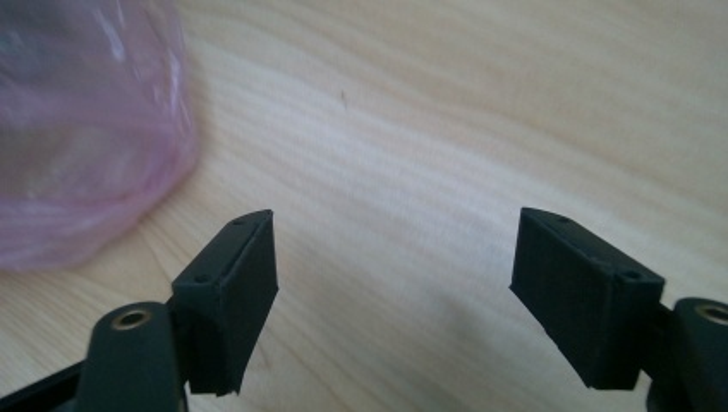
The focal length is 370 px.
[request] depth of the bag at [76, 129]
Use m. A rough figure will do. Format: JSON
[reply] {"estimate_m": 0.15}
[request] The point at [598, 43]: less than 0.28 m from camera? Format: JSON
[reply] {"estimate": true}
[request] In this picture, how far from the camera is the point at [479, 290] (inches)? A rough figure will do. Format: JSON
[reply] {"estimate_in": 5}
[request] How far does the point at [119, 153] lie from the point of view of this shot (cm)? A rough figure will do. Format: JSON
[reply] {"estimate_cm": 15}
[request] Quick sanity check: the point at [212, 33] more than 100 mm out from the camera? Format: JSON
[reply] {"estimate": true}
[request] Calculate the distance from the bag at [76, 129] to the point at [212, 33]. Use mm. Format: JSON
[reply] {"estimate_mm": 73}
